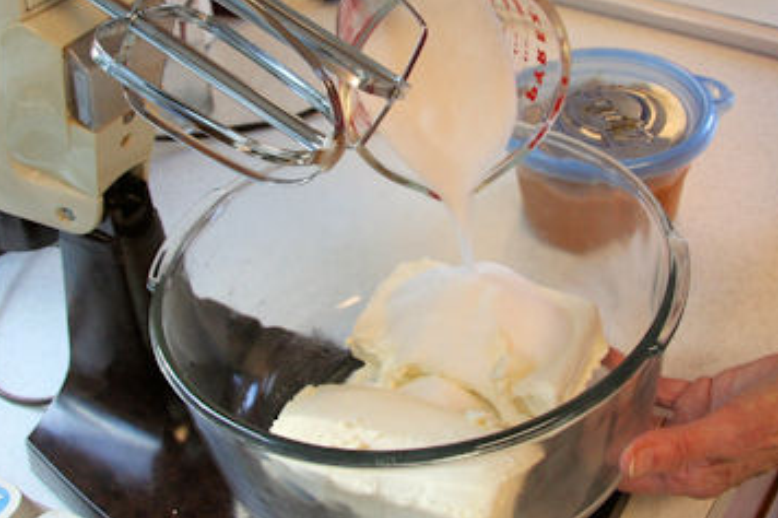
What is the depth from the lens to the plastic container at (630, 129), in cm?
89.1
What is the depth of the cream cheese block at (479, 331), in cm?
73.5
